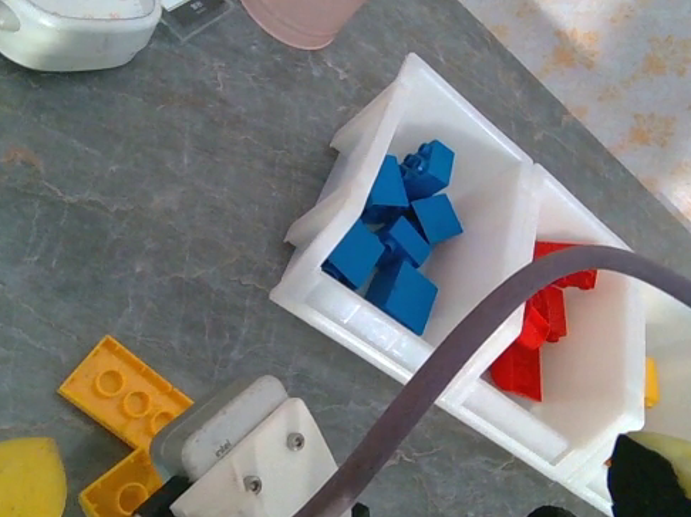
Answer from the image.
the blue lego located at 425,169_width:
1.5 inches.
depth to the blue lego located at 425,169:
14.9 inches.
